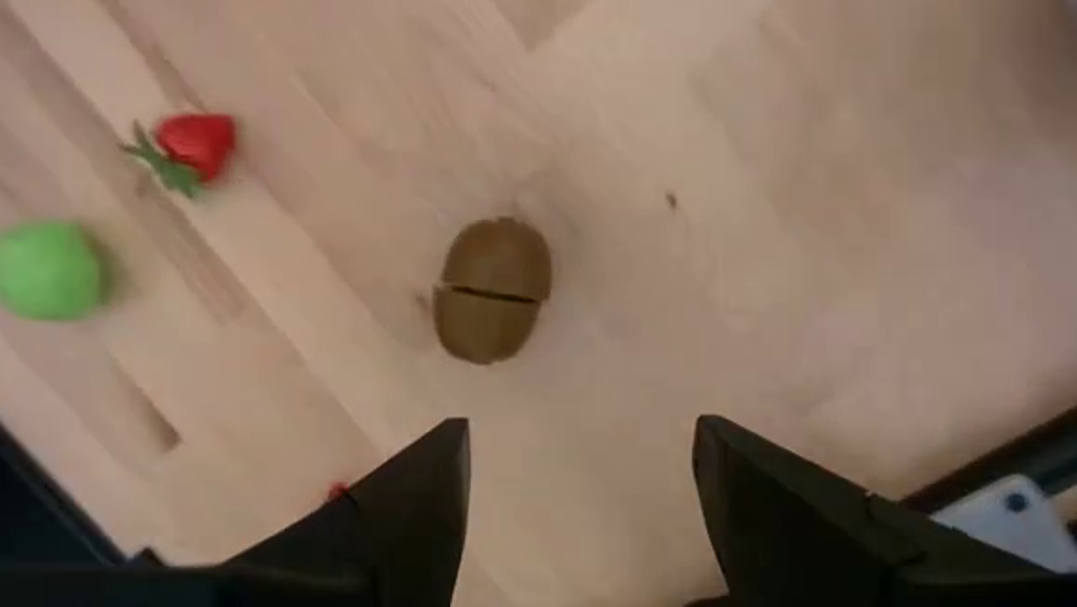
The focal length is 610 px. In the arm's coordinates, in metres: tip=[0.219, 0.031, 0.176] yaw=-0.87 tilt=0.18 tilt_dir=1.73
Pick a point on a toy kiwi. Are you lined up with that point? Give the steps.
Toy kiwi: at (497, 272)
Going straight down, the gripper lands at: (605, 273)
Offset right in the picture ≈ -0.043 m
Offset up in the picture ≈ 0.006 m
Picture right, in the arm's axes = (cos(yaw), sin(yaw)) = (cos(-0.87), sin(-0.87)) = (0.645, -0.764)
Picture up, in the arm's axes = (-sin(yaw), cos(yaw)) = (0.764, 0.645)
Move = offset right × picture right + offset up × picture up = -0.043 × (0.645, -0.764) + 0.006 × (0.764, 0.645) = (-0.023, 0.037) m
New position = tip + move = (0.219, 0.031) + (-0.023, 0.037) = (0.196, 0.068) m
Distance to move = √((-0.023)² + 0.037²) = 0.044 m
Lined up (within 0.02 m)? 0.044 ≥ 0.02, so no
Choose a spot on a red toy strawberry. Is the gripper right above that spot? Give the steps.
Red toy strawberry: at (196, 136)
Going straight down, the gripper lands at: (605, 273)
Offset right in the picture ≈ -0.186 m
Offset up in the picture ≈ 0.062 m
Picture right, in the arm's axes = (cos(yaw), sin(yaw)) = (cos(-0.87), sin(-0.87)) = (0.645, -0.764)
Picture up, in the arm's axes = (-sin(yaw), cos(yaw)) = (0.764, 0.645)
Move = offset right × picture right + offset up × picture up = -0.186 × (0.645, -0.764) + 0.062 × (0.764, 0.645) = (-0.073, 0.182) m
New position = tip + move = (0.219, 0.031) + (-0.073, 0.182) = (0.146, 0.213) m
Distance to move = √((-0.073)² + 0.182²) = 0.196 m
Lined up (within 0.02 m)? 0.196 ≥ 0.02, so no
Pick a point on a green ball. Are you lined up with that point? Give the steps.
Green ball: at (43, 269)
Going straight down, the gripper lands at: (605, 273)
Offset right in the picture ≈ -0.265 m
Offset up in the picture ≈ 0.002 m
Picture right, in the arm's axes = (cos(yaw), sin(yaw)) = (cos(-0.87), sin(-0.87)) = (0.645, -0.764)
Picture up, in the arm's axes = (-sin(yaw), cos(yaw)) = (0.764, 0.645)
Move = offset right × picture right + offset up × picture up = -0.265 × (0.645, -0.764) + 0.002 × (0.764, 0.645) = (-0.169, 0.204) m
New position = tip + move = (0.219, 0.031) + (-0.169, 0.204) = (0.050, 0.235) m
Distance to move = √((-0.169)² + 0.204²) = 0.265 m
Lined up (within 0.02 m)? 0.265 ≥ 0.02, so no
